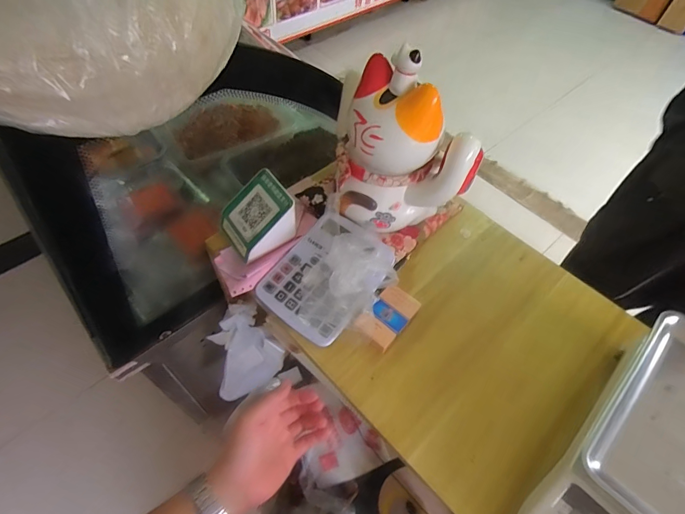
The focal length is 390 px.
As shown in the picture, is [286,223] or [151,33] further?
[286,223]

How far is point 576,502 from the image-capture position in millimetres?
386

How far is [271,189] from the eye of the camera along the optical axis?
0.58 meters

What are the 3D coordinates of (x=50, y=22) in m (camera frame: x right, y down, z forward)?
(-0.213, -0.171, 0.275)

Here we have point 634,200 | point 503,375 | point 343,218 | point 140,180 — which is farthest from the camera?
point 140,180

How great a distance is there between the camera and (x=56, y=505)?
1.28 m

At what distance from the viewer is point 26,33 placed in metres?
0.27

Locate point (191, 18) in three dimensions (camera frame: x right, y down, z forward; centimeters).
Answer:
(-13.0, -20.5, 32.7)

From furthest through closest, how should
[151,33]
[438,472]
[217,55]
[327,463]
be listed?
[327,463] → [438,472] → [217,55] → [151,33]

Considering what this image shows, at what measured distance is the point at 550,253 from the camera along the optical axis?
191.5 centimetres

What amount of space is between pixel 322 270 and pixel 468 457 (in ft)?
1.00

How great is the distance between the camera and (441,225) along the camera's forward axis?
659 mm

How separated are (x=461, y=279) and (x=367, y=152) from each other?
0.824 ft

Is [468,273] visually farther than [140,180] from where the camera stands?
No

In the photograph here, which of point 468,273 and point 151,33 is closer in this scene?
point 151,33

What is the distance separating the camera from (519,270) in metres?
0.62

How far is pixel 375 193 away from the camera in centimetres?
57.4

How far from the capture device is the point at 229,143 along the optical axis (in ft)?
3.21

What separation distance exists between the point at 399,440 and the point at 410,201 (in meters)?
0.32

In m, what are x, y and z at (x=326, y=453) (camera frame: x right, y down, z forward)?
(-0.045, 0.561, 1.099)

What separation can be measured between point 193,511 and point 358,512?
0.81 m

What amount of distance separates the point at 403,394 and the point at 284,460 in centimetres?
16.9

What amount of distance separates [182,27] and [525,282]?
0.56 metres
